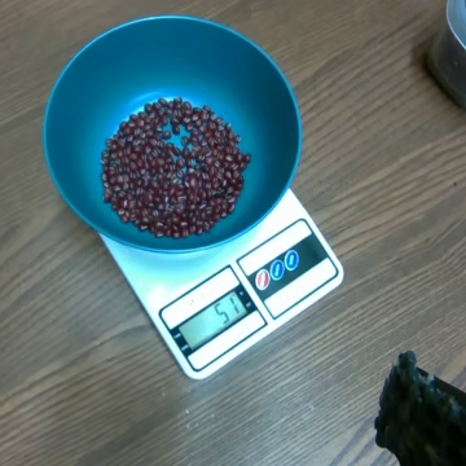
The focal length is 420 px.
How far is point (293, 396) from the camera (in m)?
0.33
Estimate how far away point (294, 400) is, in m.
0.33
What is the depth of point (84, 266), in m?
0.35
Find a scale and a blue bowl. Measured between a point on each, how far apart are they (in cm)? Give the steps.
Scale: at (221, 293), depth: about 32.9 cm
Blue bowl: at (170, 57), depth: about 32.0 cm
Gap across the image: about 18.5 cm
Depth gap = 32.9 - 32.0 = 0.9 cm
Distance = sqrt(gap across the image^2 + depth gap^2) = sqrt(18.5^2 + 0.9^2) = 18.5 cm
